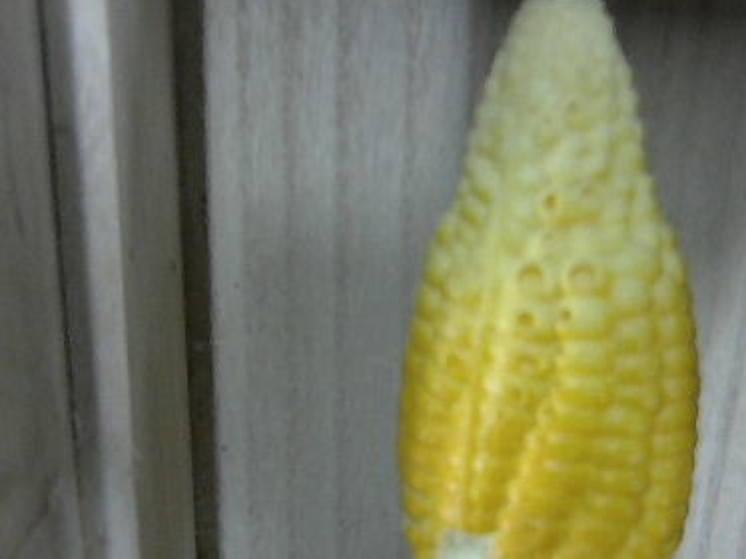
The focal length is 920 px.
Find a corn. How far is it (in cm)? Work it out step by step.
Pixel: (551, 398)
Endpoints: (403, 366), (697, 385)
Size in pixels = sqrt((697 - 403)^2 + (385 - 366)^2) = 295 px
True size ≈ 4.0 cm
Distance from the camera = focal length * true size / size in pixels = 920 * 4.0 / 295 = 12.5 cm
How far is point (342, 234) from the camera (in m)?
0.18
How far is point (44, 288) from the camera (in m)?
0.13
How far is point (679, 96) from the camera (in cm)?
17.3
